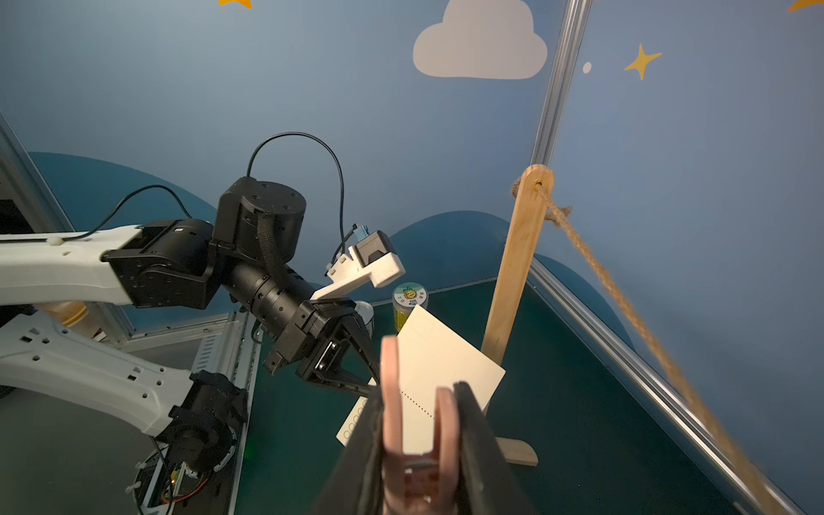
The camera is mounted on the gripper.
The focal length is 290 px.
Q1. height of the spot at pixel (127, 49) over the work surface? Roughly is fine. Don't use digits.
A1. fifty-three centimetres

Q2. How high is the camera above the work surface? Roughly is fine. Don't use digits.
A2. fifty-five centimetres

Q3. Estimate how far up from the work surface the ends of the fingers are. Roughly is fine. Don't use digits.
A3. forty-five centimetres

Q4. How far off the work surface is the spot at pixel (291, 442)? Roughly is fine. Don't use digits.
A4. zero centimetres

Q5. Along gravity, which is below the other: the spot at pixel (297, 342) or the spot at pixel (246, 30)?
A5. the spot at pixel (297, 342)

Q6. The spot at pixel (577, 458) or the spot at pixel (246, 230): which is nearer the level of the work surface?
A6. the spot at pixel (577, 458)

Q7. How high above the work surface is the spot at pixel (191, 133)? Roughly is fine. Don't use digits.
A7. forty-one centimetres

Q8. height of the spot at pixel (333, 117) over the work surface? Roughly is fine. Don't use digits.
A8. forty-three centimetres

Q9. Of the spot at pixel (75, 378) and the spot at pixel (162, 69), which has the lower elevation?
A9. the spot at pixel (75, 378)

